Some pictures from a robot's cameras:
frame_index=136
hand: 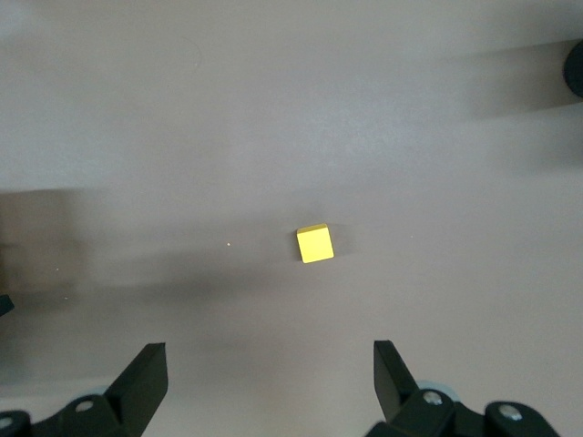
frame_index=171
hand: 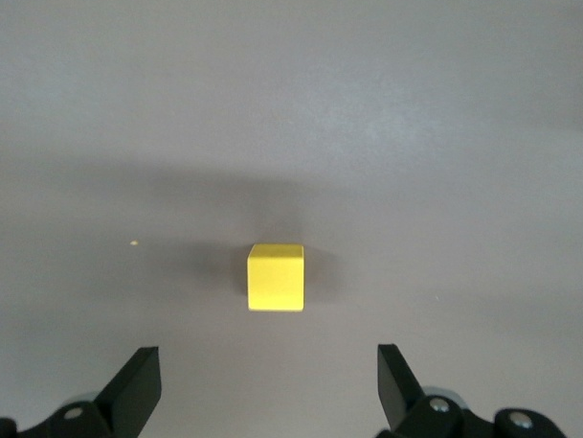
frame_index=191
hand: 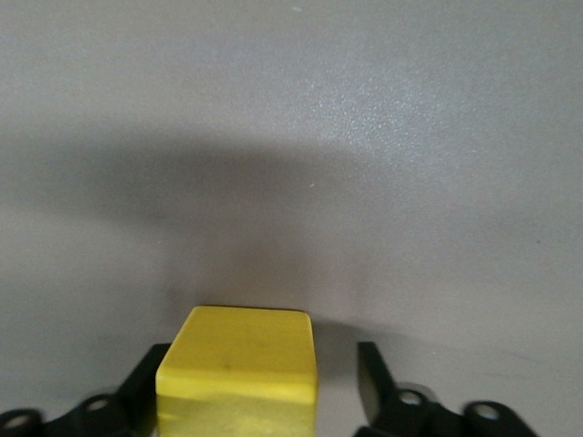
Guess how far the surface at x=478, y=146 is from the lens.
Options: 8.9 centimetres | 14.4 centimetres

14.4 centimetres

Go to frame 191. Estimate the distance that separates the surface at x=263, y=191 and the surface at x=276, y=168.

1.0 centimetres

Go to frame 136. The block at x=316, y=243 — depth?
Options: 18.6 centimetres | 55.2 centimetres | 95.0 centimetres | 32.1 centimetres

55.2 centimetres

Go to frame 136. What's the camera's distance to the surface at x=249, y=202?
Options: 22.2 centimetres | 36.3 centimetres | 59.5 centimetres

59.5 centimetres

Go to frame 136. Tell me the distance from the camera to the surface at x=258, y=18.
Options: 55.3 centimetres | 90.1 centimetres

55.3 centimetres

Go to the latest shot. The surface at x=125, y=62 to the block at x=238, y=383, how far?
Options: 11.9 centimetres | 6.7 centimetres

11.9 centimetres

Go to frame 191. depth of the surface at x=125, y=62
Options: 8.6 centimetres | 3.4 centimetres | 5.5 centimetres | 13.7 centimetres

13.7 centimetres

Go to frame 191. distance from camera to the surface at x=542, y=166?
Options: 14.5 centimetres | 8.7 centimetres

14.5 centimetres

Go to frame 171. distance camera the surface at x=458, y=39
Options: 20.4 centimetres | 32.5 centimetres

32.5 centimetres

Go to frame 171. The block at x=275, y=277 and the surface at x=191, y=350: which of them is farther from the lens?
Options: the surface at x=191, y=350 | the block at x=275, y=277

the surface at x=191, y=350

